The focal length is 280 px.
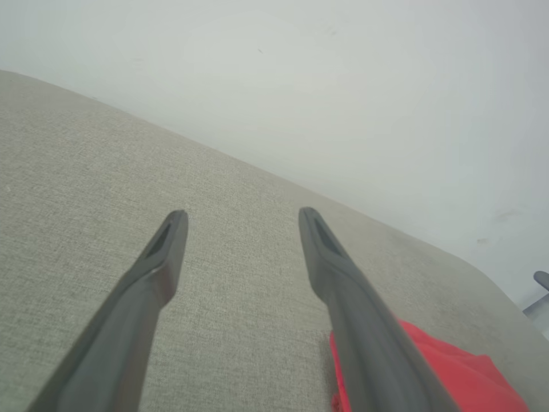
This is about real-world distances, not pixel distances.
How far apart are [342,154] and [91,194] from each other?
559mm

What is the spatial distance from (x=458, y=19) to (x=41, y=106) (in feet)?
2.406

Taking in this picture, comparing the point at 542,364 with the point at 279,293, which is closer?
the point at 279,293

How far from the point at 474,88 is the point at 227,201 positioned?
0.634 m

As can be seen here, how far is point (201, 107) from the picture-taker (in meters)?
0.583

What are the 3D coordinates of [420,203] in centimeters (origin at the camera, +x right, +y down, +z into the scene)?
(39.9, -0.7, 78.8)

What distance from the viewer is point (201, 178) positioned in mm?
352

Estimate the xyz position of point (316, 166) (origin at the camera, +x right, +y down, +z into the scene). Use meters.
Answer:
(0.102, -0.098, 0.685)

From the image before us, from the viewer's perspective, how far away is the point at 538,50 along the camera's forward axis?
59.2cm

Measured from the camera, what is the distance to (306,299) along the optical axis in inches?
10.78

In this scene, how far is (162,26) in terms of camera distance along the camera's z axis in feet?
1.624

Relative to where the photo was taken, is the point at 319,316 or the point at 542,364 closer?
the point at 319,316

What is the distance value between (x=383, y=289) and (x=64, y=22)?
2.295 ft

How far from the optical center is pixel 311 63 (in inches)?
22.01

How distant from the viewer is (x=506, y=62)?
0.601 m

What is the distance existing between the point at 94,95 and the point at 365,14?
1.862 ft

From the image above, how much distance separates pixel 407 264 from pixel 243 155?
0.403 metres

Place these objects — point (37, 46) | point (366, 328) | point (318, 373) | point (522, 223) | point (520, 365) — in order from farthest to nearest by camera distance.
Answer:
point (522, 223), point (37, 46), point (520, 365), point (318, 373), point (366, 328)

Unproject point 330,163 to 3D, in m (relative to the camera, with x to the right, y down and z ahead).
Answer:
(0.136, -0.105, 0.685)

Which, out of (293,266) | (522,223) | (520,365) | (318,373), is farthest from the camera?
(522,223)

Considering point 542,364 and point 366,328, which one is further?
point 542,364

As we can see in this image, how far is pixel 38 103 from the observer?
12.31 inches

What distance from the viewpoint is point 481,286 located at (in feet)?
1.833
